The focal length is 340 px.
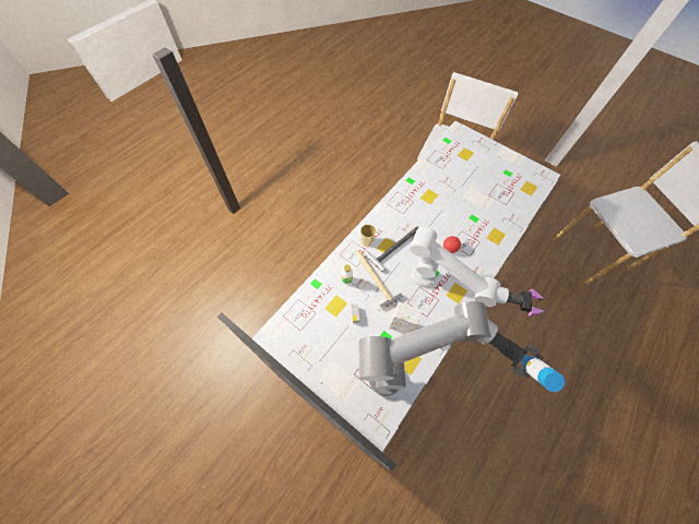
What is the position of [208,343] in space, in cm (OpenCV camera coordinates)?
(-90.8, 52.2, 218.2)

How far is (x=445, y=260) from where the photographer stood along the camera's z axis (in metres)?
1.296

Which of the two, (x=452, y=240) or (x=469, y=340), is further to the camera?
(x=452, y=240)

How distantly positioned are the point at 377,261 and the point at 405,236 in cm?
19.5

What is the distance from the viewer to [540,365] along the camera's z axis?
42.40 inches

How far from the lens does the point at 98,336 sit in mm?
2185

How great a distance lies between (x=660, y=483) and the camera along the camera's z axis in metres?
1.889

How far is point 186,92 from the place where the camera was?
5.743 feet

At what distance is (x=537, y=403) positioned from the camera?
6.773ft

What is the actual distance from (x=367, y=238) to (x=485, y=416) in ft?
4.448

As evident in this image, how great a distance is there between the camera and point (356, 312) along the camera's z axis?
1.413 m

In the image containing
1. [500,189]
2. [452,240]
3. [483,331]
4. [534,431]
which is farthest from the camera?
[534,431]

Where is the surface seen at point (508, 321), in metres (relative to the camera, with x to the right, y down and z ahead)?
(1.075, 0.403, 2.298)

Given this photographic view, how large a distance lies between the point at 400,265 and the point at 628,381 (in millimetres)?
1784

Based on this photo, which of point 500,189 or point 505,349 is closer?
point 505,349

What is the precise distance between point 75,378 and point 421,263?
2.184 m

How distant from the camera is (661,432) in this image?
2006 millimetres

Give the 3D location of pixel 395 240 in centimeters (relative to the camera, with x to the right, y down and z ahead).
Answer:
(22.2, -10.2, 162.3)

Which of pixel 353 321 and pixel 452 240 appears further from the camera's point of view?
pixel 452 240

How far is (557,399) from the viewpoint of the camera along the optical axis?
207.9cm

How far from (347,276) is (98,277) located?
1.981 meters

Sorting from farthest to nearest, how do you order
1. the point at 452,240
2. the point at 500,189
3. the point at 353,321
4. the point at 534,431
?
1. the point at 534,431
2. the point at 500,189
3. the point at 452,240
4. the point at 353,321

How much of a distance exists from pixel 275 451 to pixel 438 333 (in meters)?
1.397
